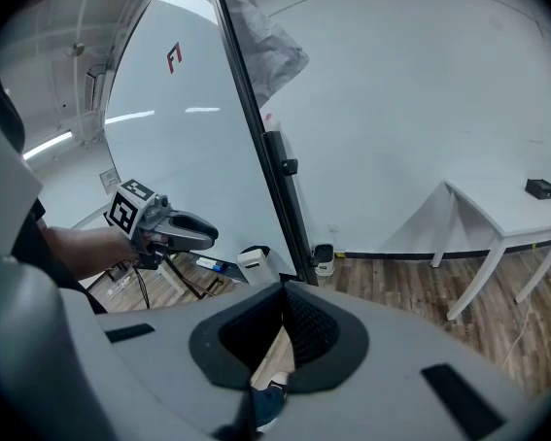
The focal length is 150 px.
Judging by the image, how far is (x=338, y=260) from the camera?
4.401 feet

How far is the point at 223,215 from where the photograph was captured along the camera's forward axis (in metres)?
0.347

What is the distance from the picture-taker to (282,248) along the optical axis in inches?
12.57

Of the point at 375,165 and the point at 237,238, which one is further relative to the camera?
the point at 375,165

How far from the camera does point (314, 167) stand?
3.327ft

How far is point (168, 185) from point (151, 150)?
0.131 m

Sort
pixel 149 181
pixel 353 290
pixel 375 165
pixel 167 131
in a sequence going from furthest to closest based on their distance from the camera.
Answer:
pixel 353 290
pixel 375 165
pixel 149 181
pixel 167 131

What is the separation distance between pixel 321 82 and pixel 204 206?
3.287 feet

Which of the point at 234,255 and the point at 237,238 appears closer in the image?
the point at 237,238

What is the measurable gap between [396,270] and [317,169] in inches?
42.87

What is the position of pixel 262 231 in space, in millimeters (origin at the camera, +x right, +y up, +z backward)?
(-27, -24, -317)

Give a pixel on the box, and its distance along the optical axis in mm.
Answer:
(254, 263), 298 mm

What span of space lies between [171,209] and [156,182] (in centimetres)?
29.3

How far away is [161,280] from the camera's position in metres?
1.888

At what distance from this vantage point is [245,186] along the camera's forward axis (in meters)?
0.272

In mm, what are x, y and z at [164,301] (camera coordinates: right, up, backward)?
(-1415, -1046, -1505)

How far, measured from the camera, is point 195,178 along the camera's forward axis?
323 millimetres

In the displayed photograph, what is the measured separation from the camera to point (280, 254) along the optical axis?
333mm
